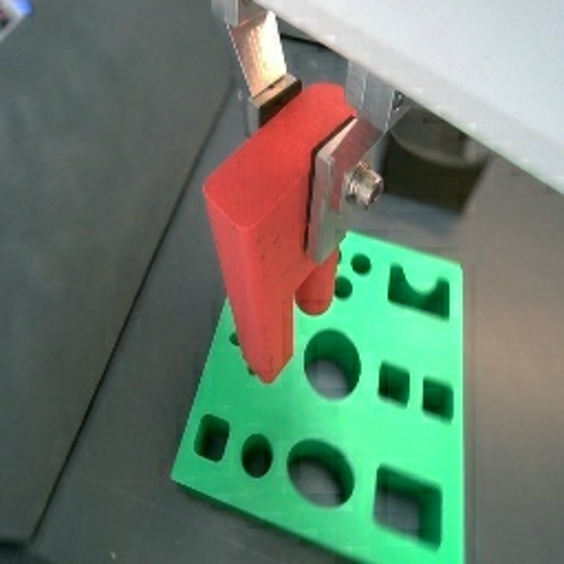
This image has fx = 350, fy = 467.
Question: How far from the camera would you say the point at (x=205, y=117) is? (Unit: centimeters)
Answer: 50.4 centimeters.

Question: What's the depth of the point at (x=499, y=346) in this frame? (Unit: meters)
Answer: 0.376 meters.

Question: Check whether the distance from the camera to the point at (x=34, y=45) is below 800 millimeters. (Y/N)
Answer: Y.

